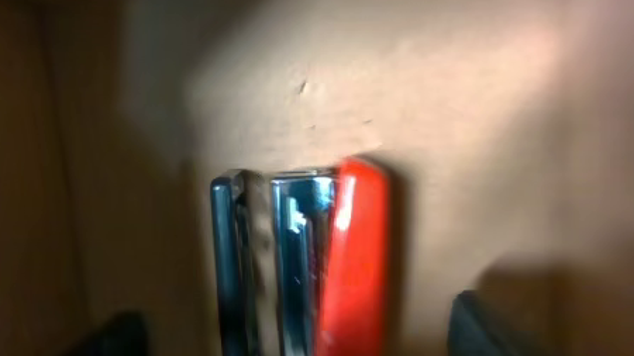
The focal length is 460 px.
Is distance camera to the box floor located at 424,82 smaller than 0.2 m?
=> Yes.
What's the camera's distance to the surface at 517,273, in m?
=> ~0.125 m.
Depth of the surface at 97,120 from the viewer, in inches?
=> ~4.6 in.
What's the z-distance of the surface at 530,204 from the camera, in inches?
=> ~4.8 in.
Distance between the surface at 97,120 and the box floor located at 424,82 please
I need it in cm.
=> ~8.6 cm.
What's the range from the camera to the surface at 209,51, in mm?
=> ~116 mm.
